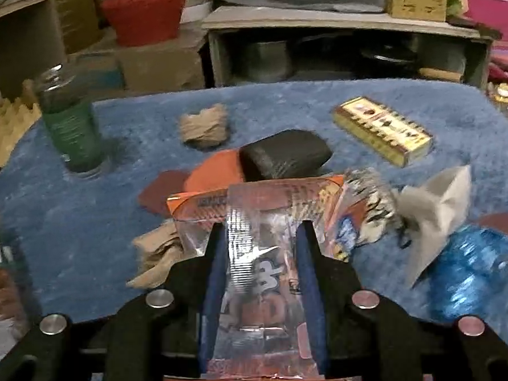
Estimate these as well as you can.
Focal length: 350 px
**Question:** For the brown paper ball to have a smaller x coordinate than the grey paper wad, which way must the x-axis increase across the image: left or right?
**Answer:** Right.

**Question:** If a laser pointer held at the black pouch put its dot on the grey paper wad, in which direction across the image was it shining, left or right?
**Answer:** Right.

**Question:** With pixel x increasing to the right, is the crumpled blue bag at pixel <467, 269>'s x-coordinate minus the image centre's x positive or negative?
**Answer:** Positive.

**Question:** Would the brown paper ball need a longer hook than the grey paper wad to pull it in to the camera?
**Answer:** Yes.

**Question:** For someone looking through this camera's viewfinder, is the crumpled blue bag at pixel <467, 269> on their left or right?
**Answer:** Right.

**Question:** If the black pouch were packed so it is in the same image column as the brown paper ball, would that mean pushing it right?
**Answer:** No.

